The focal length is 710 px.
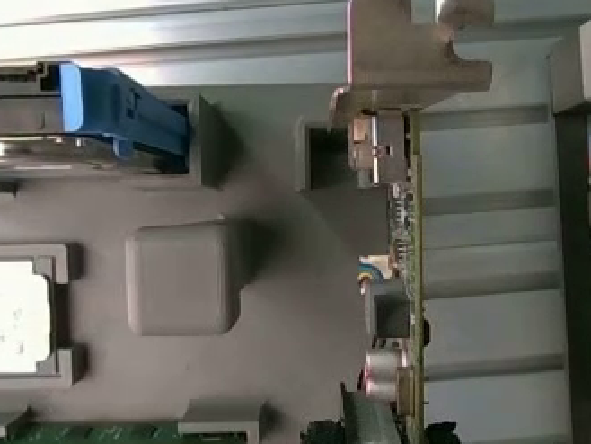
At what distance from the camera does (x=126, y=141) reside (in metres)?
0.207

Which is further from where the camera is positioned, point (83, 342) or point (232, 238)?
point (83, 342)

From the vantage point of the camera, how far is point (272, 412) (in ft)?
1.096

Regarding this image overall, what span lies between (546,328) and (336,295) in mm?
102

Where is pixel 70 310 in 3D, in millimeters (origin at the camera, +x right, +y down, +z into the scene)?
(-104, 41, 337)

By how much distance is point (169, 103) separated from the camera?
290 millimetres

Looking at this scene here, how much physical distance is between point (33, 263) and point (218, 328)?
16.2 centimetres

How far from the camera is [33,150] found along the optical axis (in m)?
0.192

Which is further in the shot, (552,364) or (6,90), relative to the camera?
(552,364)

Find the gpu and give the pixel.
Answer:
(401, 283)

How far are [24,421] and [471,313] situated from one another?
0.215m

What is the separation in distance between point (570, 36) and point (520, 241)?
97 millimetres

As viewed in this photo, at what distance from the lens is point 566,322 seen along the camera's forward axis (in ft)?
1.032

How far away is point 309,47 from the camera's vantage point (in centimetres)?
33.4

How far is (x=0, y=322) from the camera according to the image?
32.2cm

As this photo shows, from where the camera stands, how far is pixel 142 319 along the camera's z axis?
0.633ft

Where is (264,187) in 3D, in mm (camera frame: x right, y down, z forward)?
(-14, -16, 332)
